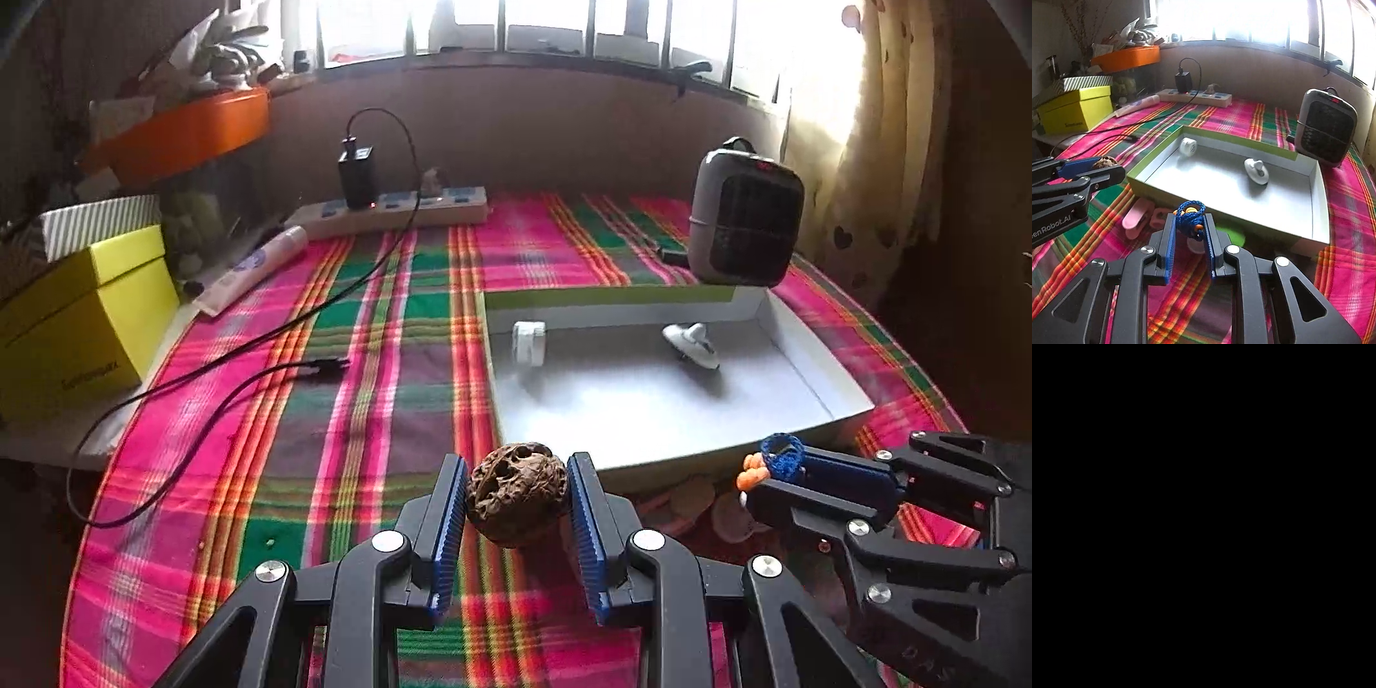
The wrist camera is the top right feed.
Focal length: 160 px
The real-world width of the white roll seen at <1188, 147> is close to 1.1 inches.
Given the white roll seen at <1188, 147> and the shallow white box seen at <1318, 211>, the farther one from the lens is the white roll.
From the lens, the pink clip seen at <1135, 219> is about 6.4 inches away.
